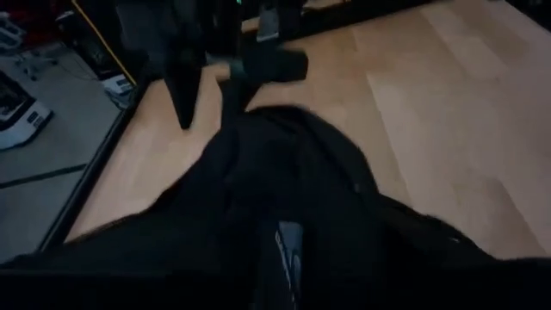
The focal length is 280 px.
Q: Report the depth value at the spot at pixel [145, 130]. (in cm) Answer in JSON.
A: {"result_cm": 54.6}
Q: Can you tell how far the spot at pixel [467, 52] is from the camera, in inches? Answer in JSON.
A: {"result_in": 16.3}
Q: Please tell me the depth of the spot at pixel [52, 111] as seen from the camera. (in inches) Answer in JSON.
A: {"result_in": 128.7}
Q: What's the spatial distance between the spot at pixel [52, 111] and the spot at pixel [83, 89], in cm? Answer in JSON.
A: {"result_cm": 43.8}
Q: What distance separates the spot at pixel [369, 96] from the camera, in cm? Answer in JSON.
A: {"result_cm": 41.6}
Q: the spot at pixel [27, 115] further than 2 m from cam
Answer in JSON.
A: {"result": true}
